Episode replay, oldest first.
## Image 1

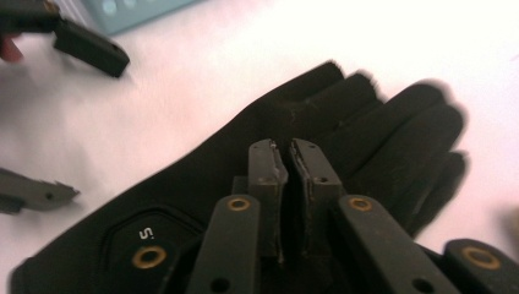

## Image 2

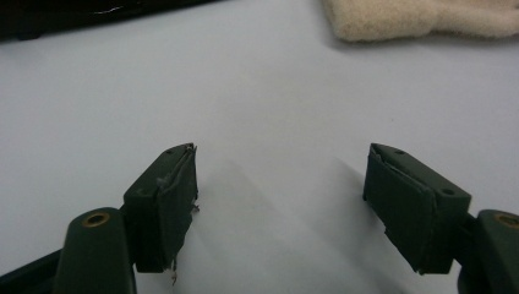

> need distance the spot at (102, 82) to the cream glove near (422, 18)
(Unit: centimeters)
16.9 centimetres
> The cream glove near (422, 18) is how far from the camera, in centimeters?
13.7 centimetres
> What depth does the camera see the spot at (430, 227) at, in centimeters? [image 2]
6.1 centimetres
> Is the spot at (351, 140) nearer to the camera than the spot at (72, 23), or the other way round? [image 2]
the spot at (351, 140)
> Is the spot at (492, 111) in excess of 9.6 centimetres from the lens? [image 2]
yes
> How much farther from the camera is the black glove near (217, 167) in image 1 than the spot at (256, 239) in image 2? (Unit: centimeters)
3.7 centimetres
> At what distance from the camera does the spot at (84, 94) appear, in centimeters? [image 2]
13.3 centimetres
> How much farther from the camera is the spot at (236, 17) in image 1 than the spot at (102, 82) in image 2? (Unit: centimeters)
7.6 centimetres
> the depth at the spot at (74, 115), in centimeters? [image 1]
16.7 centimetres
